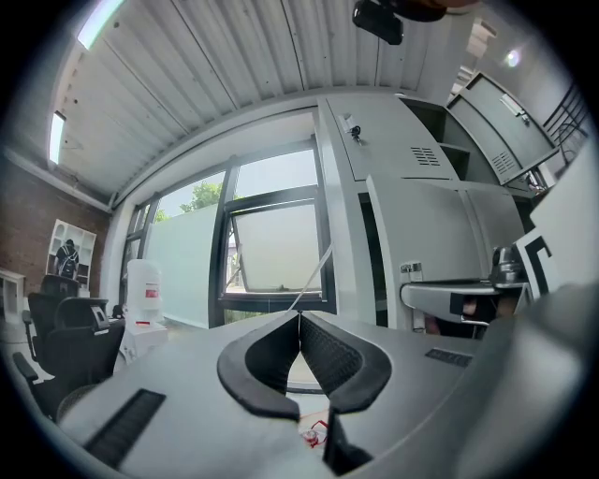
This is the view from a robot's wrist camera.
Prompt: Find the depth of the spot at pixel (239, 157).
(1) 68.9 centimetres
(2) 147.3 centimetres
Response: 2

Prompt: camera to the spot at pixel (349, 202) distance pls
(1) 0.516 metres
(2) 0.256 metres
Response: 2

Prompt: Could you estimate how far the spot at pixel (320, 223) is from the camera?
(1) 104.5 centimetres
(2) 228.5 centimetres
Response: 1

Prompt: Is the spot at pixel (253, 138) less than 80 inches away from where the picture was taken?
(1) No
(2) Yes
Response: 2

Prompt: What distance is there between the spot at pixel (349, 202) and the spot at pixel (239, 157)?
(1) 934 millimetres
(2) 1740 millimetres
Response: 2

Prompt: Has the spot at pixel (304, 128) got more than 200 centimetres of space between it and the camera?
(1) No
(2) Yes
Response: 1

